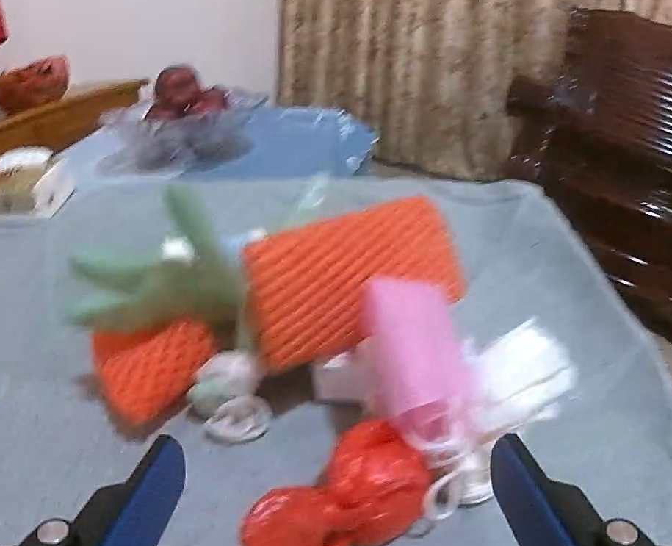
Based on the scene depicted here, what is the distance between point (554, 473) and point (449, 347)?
99mm

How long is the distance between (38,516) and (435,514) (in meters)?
0.204

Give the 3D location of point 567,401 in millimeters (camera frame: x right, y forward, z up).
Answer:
(147, 251, -78)

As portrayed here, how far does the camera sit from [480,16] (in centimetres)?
181.7

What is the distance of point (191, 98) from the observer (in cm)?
62.7

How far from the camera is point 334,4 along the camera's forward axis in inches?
84.24

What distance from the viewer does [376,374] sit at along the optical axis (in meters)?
0.189

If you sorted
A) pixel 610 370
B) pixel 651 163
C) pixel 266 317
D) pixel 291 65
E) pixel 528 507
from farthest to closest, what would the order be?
pixel 291 65 > pixel 651 163 > pixel 610 370 > pixel 266 317 > pixel 528 507

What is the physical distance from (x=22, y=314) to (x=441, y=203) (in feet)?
1.408

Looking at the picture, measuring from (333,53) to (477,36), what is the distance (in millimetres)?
793

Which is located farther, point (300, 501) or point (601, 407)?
point (601, 407)

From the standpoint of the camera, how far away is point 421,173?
2.274 metres

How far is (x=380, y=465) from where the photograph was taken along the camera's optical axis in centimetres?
16.9

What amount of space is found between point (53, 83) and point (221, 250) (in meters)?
1.325

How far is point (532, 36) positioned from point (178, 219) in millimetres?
2073

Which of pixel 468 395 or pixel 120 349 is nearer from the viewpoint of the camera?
pixel 468 395

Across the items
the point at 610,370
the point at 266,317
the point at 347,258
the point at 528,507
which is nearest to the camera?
the point at 528,507

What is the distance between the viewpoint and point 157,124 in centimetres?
57.3

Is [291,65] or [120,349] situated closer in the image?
[120,349]

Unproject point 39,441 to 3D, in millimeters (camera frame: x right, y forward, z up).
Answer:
(-178, 212, -94)

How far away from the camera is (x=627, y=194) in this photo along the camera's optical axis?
1179 mm

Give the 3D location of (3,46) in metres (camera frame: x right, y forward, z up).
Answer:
(-1.125, 1.091, 0.821)

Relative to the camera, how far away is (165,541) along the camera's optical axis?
17.0 centimetres
